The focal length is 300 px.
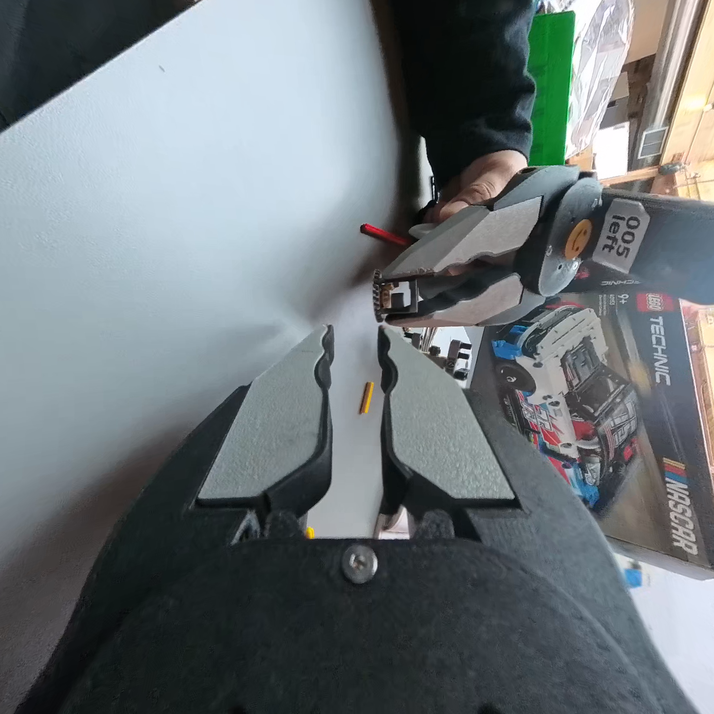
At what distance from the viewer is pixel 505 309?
20.2 centimetres

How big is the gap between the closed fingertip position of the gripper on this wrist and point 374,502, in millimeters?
161

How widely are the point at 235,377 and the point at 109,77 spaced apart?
101 mm

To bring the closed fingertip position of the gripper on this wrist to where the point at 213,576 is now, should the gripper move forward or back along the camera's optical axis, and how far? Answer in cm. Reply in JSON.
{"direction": "back", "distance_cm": 10.5}

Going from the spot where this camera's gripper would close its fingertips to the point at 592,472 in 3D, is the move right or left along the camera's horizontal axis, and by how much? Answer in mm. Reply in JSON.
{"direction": "right", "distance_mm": 287}

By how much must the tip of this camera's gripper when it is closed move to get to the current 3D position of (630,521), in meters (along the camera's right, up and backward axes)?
(0.297, -0.192, -0.171)

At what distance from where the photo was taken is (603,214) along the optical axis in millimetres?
196

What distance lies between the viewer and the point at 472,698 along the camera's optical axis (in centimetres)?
3.7

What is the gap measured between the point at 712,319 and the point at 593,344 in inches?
250.08

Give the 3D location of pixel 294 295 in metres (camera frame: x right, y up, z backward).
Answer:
(-0.032, 0.032, -0.154)

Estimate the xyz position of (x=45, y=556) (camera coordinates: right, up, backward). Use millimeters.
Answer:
(-86, -55, -83)

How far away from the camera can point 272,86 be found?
0.438ft

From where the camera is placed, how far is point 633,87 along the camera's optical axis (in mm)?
4644

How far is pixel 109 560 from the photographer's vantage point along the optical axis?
5.3cm

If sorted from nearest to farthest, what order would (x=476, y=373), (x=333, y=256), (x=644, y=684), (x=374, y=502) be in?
(x=644, y=684) → (x=333, y=256) → (x=374, y=502) → (x=476, y=373)

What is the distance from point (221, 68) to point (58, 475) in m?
0.149

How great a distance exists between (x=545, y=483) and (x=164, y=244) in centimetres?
13.2

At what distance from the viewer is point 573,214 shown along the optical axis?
0.603ft

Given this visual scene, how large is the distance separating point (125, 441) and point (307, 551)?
8.1 cm

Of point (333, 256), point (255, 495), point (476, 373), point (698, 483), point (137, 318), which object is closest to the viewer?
point (255, 495)

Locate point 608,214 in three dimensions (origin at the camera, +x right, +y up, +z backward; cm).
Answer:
(16.3, 9.2, -19.3)

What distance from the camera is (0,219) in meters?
0.072

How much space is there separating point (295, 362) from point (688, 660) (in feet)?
2.142

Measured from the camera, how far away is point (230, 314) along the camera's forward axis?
0.409 ft

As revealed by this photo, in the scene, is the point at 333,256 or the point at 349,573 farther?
the point at 333,256

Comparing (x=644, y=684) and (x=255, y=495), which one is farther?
(x=255, y=495)

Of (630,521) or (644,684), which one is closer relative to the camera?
(644,684)
